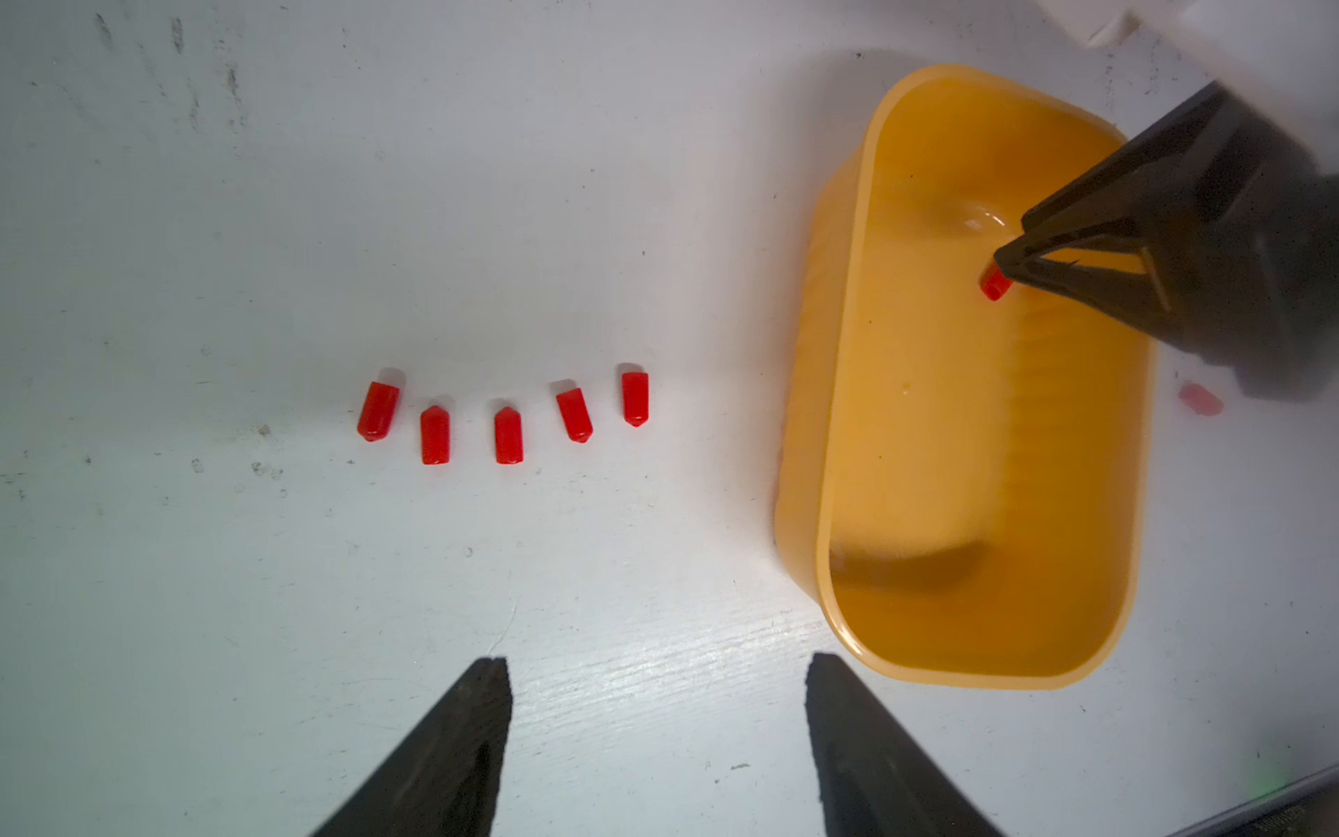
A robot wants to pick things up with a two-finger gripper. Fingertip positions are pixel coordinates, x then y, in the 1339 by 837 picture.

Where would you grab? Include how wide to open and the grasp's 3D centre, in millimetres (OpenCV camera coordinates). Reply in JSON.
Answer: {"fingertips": [[374, 472], [387, 352]], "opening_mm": 50, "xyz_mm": [-124, 0, 207]}

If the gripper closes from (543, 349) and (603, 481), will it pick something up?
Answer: Yes

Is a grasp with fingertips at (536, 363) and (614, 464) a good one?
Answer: Yes

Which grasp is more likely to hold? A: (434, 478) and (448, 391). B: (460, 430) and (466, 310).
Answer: A

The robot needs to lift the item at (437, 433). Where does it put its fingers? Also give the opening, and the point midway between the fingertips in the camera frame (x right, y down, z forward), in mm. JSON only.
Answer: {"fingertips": [[436, 390], [441, 478]], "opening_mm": 38, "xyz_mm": [-101, 9, 212]}

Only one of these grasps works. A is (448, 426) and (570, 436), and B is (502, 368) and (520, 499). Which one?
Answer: B

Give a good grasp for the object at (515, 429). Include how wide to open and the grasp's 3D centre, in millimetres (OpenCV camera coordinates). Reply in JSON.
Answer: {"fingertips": [[492, 357], [528, 510]], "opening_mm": 69, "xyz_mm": [-71, 9, 218]}

